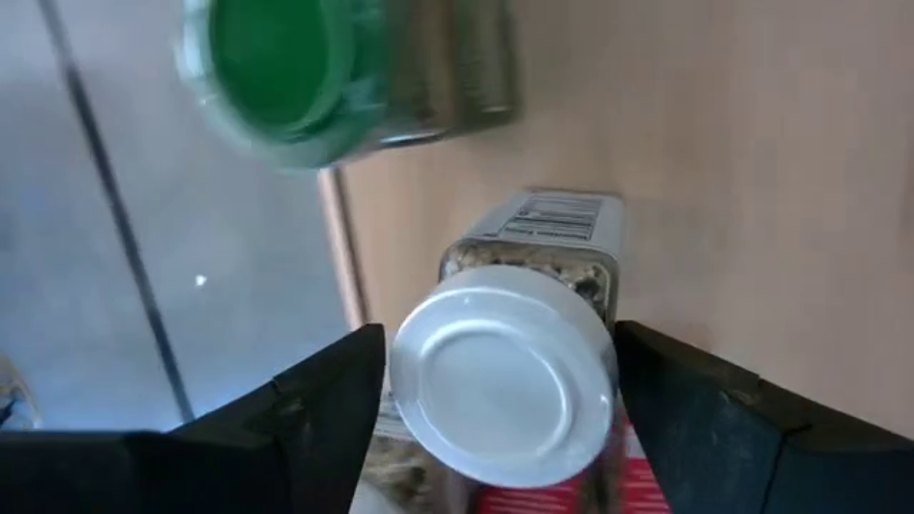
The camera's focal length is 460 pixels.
With only leftward moves allowed in the camera's view, which of the white-lidded spice jar at pixel (499, 379) or the green-lidded jar at pixel (286, 64) should be moved to close the gap between them? -> the white-lidded spice jar
From the camera's view, to catch the green-lidded jar at pixel (286, 64) before it topples sideways into the white-lidded spice jar at pixel (499, 379), put the support on its left or right side? -> right
Sweeping upward from the bottom border of the picture, would the white-lidded spice jar at pixel (499, 379) be reached after the green-lidded jar at pixel (286, 64)? -> no
